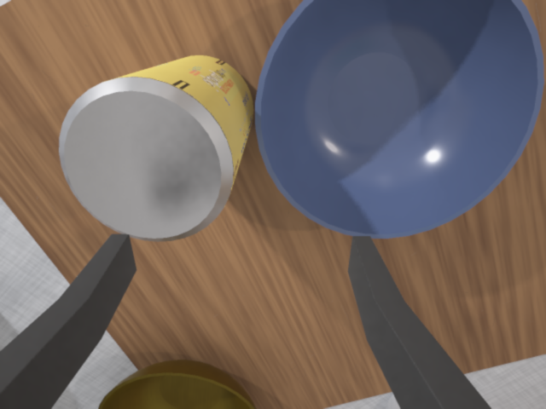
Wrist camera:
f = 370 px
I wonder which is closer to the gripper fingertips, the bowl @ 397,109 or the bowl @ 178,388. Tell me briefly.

Looks like the bowl @ 397,109.

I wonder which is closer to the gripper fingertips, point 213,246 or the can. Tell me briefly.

Looks like the can.

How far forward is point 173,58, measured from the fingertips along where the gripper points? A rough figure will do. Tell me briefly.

15 centimeters or so.

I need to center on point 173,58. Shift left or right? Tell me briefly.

The answer is left.

